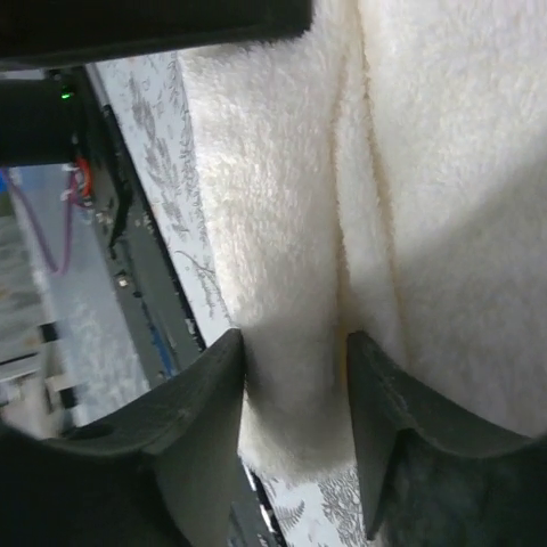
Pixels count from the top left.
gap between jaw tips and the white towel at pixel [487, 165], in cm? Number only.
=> 7.3
